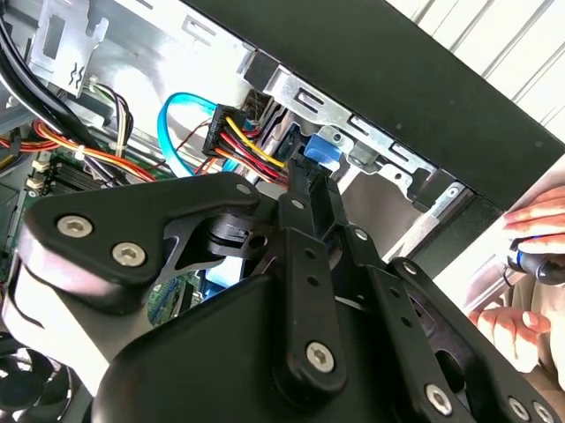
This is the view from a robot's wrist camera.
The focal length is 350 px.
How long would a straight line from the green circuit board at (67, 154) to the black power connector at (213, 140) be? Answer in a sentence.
The real-world distance between the green circuit board at (67, 154) and the black power connector at (213, 140) is approximately 0.214 metres.

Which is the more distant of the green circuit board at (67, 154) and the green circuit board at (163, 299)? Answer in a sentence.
Between the green circuit board at (163, 299) and the green circuit board at (67, 154), the one that lies farther from the camera is the green circuit board at (163, 299).

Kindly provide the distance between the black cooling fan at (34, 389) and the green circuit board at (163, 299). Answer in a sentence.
The straight-line distance between the black cooling fan at (34, 389) and the green circuit board at (163, 299) is 0.137 metres.

